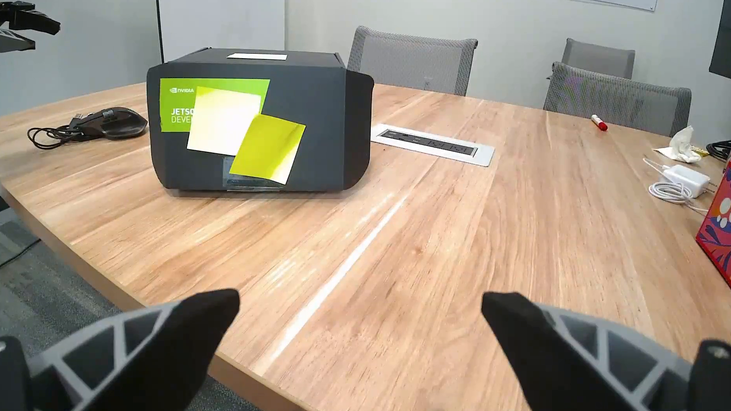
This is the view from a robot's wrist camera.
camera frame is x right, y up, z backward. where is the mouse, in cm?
-42.8, 12.2, -63.3
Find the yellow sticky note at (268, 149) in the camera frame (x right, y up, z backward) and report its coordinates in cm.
-10.8, 5.1, -45.4
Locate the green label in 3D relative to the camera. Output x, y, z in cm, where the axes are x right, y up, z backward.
-21.4, 11.7, -43.6
